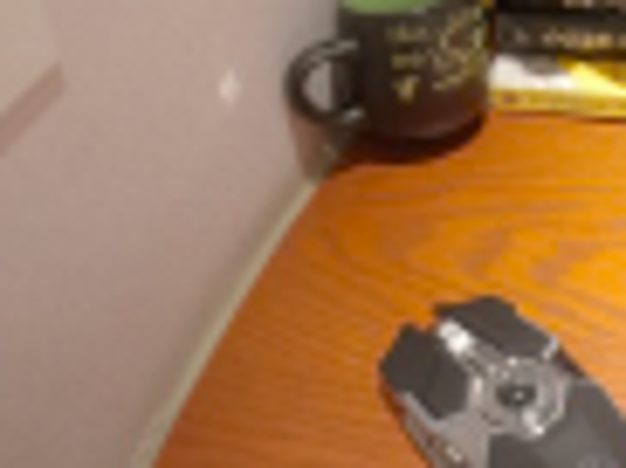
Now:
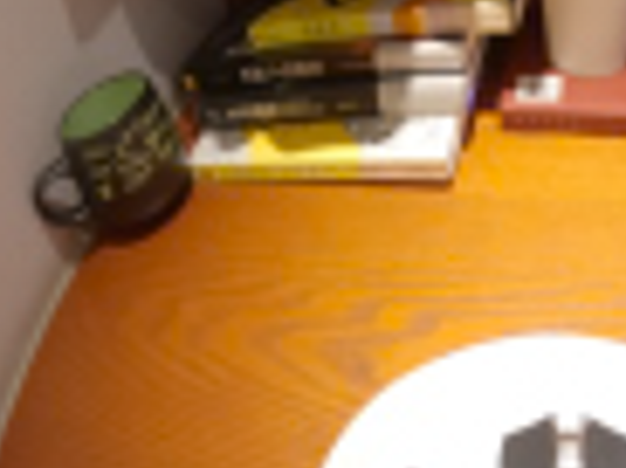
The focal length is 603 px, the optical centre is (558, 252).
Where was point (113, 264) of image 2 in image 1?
[383, 184]
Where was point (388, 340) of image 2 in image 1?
out of view
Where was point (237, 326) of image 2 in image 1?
[611, 265]
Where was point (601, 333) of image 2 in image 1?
out of view
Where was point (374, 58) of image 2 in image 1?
out of view
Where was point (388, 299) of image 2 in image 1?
out of view
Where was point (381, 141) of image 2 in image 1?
out of view
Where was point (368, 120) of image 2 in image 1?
out of view
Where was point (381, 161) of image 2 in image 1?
out of view
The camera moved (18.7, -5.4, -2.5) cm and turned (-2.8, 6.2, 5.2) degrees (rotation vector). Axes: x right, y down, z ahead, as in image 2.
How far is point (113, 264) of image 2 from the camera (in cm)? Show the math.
Match in image 1: (383, 184)
Lens distortion: too large to triangulate
Estimated depth ≈ 35.6 cm
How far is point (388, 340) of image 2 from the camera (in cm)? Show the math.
Match in image 1: out of view, so can't triangulate
Estimated depth ≈ 32.2 cm
